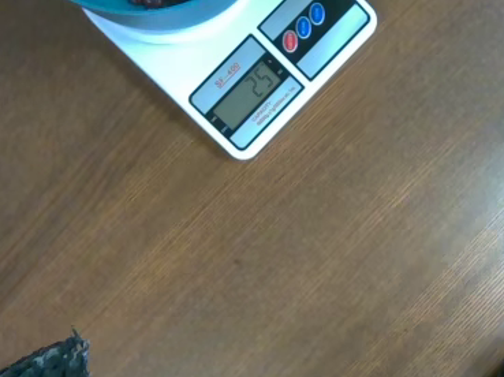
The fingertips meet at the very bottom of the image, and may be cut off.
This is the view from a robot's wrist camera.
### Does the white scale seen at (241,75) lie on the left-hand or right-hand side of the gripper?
Left.

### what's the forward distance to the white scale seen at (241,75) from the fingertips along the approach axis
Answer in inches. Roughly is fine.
10 inches.

